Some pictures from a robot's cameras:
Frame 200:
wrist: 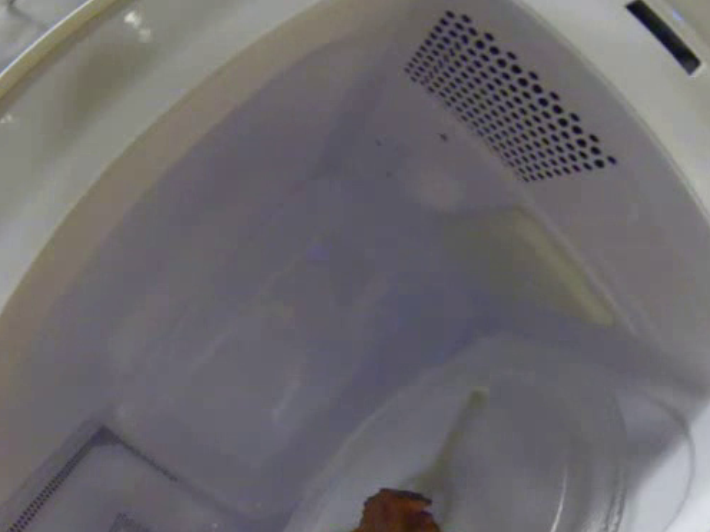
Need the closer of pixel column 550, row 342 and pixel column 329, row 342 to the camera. Pixel column 550, row 342.
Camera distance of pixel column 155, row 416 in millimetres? 344 millimeters.
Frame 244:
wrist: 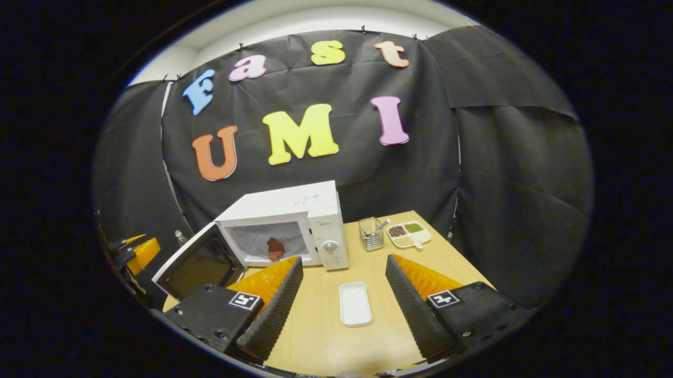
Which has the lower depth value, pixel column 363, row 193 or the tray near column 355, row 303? The tray near column 355, row 303.
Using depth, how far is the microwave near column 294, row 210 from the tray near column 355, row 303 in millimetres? 338 millimeters.
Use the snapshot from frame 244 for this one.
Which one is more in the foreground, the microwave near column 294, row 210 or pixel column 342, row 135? The microwave near column 294, row 210.
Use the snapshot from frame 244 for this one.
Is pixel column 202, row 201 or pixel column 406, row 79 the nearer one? Pixel column 406, row 79.
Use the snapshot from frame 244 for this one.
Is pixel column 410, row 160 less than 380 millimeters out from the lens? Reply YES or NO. NO.
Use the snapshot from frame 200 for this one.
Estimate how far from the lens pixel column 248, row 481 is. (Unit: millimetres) 362 millimeters.
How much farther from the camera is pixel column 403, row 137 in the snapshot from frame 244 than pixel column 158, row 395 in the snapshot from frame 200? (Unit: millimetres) 421 millimeters.
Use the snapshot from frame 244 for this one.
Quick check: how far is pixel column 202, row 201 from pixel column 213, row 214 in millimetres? 118 millimeters.
